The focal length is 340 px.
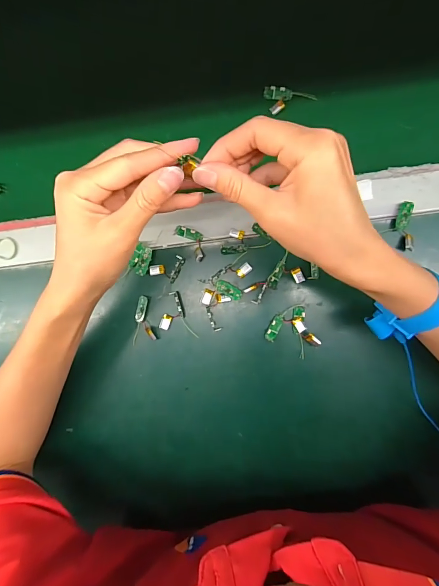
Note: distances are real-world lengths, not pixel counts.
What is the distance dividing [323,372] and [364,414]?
0.189ft

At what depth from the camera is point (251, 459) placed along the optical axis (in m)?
0.36

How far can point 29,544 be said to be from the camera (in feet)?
0.85

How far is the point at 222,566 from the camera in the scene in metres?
0.22

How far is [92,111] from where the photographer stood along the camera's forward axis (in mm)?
618

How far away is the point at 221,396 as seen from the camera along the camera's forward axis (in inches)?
14.35

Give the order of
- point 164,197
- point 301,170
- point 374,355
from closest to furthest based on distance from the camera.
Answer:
point 301,170, point 164,197, point 374,355

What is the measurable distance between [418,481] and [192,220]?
345 millimetres

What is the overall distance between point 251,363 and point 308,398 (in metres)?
0.07

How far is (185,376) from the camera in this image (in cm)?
36.4

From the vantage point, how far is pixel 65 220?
0.22 meters

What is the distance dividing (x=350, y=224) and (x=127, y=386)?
27.8 cm

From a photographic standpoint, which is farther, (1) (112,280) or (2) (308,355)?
(2) (308,355)

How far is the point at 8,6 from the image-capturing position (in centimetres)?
48.0

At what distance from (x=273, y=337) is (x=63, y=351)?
0.646 feet

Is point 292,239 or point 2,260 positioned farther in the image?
point 2,260

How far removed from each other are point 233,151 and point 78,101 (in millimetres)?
512

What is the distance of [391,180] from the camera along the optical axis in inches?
13.44

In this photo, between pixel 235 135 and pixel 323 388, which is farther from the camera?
pixel 323 388

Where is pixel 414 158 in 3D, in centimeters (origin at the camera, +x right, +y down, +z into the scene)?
(22.7, -15.7, 40.1)

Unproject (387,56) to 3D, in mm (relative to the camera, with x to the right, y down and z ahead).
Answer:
(335, -471, 686)

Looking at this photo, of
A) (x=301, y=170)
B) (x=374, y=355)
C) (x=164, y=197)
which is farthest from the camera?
(x=374, y=355)

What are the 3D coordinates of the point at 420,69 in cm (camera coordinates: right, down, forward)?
(37.5, -41.7, 64.3)
